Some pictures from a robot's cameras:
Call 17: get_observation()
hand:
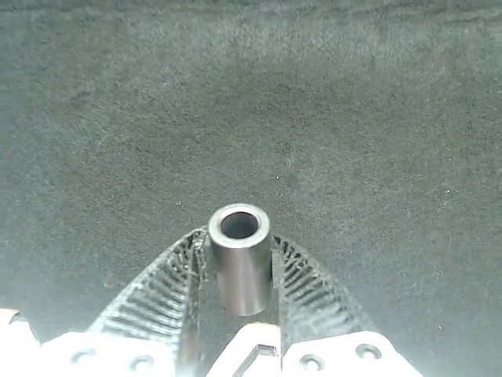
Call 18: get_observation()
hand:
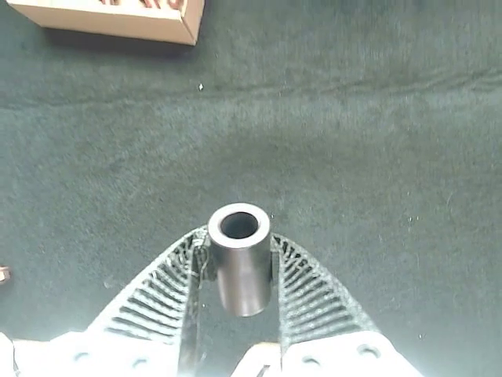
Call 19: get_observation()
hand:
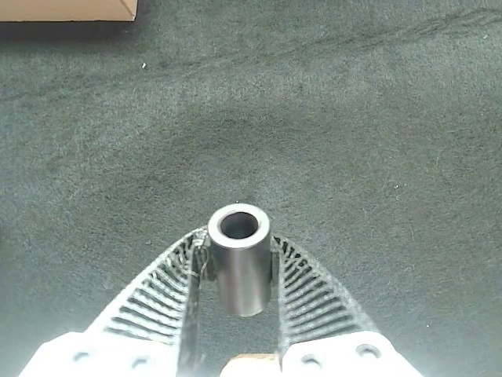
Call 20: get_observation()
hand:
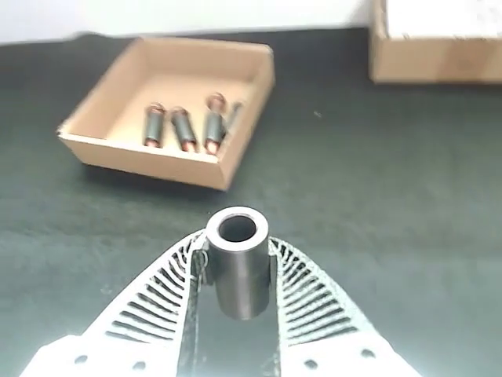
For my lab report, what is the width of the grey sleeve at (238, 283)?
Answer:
The grey sleeve at (238, 283) is roughly 2.1cm across.
